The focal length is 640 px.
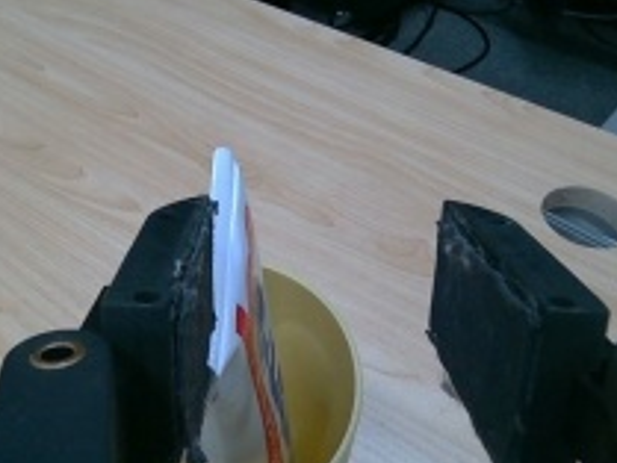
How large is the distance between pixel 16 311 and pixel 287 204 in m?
0.156

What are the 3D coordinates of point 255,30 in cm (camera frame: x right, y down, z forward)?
(-4.2, -15.9, 50.5)

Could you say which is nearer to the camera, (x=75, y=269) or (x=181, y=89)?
(x=75, y=269)

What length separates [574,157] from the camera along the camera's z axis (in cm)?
40.7

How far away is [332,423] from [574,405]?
5.27 inches

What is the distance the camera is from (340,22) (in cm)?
163.2

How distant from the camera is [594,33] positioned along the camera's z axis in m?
1.749

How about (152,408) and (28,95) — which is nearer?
(152,408)

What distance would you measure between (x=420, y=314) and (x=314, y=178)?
0.365ft

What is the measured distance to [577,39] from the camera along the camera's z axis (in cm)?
173.3

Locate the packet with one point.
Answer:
(246, 319)

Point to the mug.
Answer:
(314, 364)

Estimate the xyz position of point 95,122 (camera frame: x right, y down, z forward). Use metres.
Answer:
(-0.142, -0.073, 0.421)

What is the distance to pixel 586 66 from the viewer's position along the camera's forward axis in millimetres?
1647

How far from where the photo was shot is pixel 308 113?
17.00 inches

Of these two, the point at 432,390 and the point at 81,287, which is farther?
the point at 81,287

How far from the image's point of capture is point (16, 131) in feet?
1.356

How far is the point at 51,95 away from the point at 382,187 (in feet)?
0.793

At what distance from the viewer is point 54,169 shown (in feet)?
1.274
